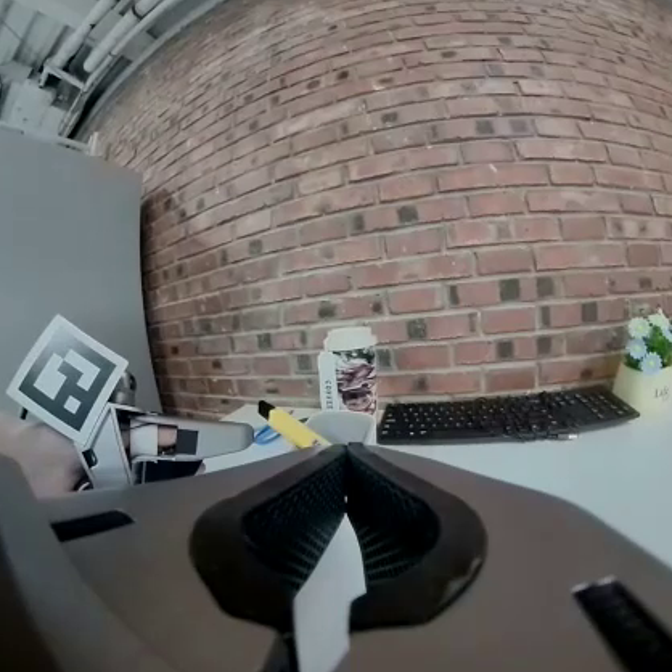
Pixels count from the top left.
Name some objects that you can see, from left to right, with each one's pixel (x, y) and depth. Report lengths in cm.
- yellow marker: [290, 428]; 27.2 cm
- white cup: [336, 426]; 31.1 cm
- black keyboard: [553, 413]; 31.6 cm

